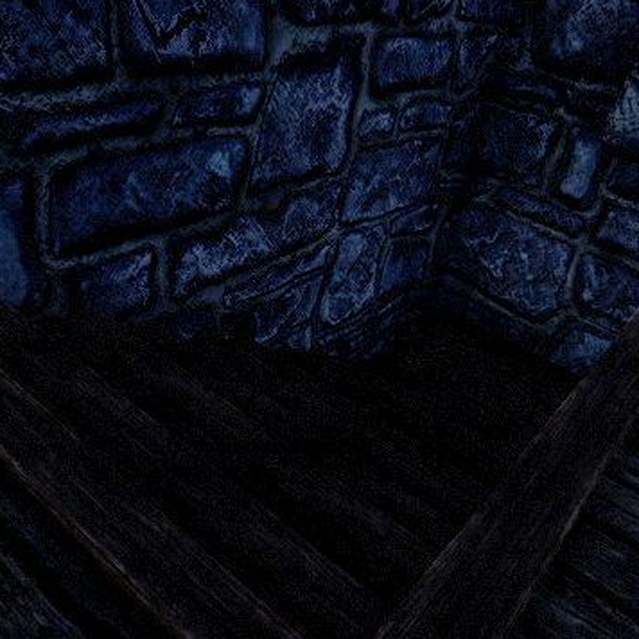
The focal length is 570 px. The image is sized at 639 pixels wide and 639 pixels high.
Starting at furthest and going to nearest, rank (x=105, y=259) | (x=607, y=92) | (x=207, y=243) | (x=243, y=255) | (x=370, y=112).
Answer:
(x=607, y=92) > (x=370, y=112) > (x=243, y=255) > (x=207, y=243) > (x=105, y=259)

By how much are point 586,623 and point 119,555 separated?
0.92m

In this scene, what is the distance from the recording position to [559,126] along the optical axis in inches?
179

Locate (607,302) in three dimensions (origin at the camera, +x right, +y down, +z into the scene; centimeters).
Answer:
(238, -12, 471)

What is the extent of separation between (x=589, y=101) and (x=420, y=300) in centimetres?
215

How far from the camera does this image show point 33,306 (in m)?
2.49

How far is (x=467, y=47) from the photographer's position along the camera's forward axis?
14.3 feet

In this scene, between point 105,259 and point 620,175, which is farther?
point 620,175

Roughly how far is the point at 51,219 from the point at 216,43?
1049 millimetres

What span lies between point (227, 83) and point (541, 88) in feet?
9.28

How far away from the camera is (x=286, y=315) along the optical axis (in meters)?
4.03

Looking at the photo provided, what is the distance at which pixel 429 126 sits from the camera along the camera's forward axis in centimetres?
443

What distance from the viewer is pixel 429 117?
438 centimetres

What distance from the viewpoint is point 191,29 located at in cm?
254

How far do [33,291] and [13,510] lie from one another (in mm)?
1536

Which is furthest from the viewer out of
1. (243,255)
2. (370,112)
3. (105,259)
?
(370,112)

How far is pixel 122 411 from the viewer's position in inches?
68.5

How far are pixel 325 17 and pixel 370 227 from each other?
158 centimetres

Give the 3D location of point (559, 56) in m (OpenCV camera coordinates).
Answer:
(1.77, -1.90, 4.41)

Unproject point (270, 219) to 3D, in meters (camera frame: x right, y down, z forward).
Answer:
(-0.28, -0.57, 3.46)

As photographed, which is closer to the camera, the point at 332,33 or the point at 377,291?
the point at 332,33

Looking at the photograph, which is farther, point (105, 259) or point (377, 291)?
point (377, 291)

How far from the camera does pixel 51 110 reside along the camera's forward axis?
7.30 feet
